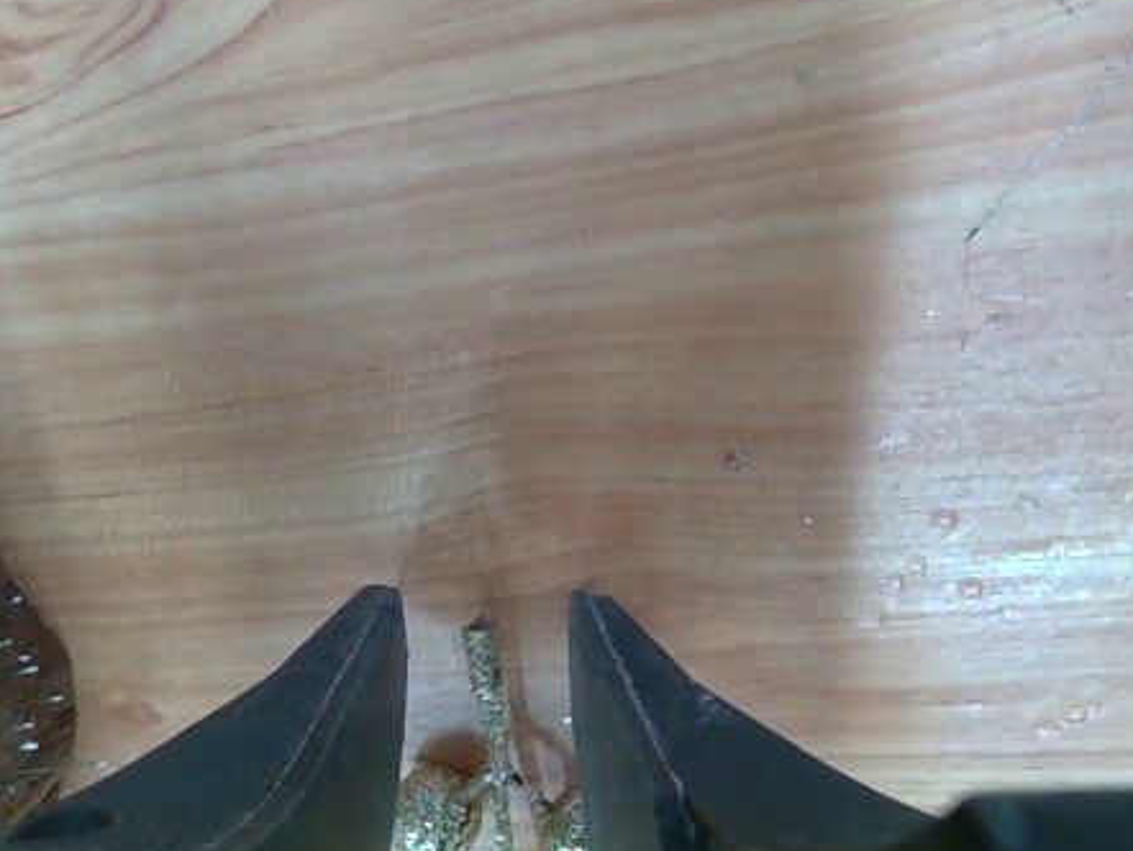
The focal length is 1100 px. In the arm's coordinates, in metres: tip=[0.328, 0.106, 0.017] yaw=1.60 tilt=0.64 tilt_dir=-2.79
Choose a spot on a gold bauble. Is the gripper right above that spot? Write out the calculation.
Gold bauble: at (439, 801)
Where the gripper would land: (466, 606)
Error right in the picture ~ -0.005 m
Error up in the picture ~ -0.031 m
Picture right, in the arm's axes = (cos(yaw), sin(yaw)) = (cos(1.60), sin(1.60)) = (-0.029, 1.000)
Picture up, in the arm's axes = (-sin(yaw), cos(yaw)) = (-1.000, -0.029)
Move = error right * picture right + error up * picture up = -0.005 * (-0.029, 1.000) + (-0.031) * (-1.000, -0.029) = (0.031, -0.004) m
Goal = tip + move = (0.328, 0.106) + (0.031, -0.004) = (0.359, 0.102) m
Distance to move = sqrt(0.031**2 + (-0.004)**2) = 0.031 m
Lined up (within 0.02 m)? 0.031 >= 0.02, so no
